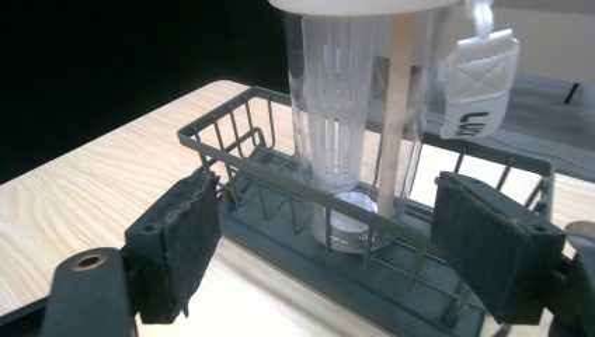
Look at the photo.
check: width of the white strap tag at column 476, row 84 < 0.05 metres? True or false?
true
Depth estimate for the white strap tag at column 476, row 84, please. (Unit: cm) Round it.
Its depth is about 13 centimetres.
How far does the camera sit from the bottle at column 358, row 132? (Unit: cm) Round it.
Roughly 14 centimetres from the viewpoint.
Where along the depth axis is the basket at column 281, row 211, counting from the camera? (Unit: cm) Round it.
It's roughly 26 centimetres from the lens.
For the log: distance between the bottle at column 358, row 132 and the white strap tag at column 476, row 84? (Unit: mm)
Approximately 55 millimetres.
